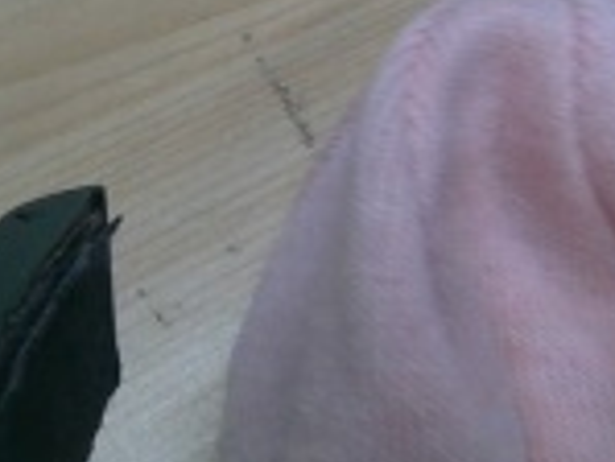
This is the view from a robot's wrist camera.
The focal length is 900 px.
Between the surface at (26, 39) and the pink hat seen at (575, 381), the nearer to the camera turns out to be the pink hat seen at (575, 381).
The 3D distance between the surface at (26, 39) and the pink hat seen at (575, 381) comes to 13 centimetres.
Measured from the camera, the surface at (179, 435) is 16 centimetres away.
Looking through the camera, the surface at (468, 125) is about 17 centimetres away.
The range from the camera to the surface at (105, 117) is 18 centimetres.
Measured in 3D, the distance from the surface at (220, 18) to the surface at (105, 117) is 3 centimetres.
The camera is separated from the surface at (220, 18) by 19 centimetres.
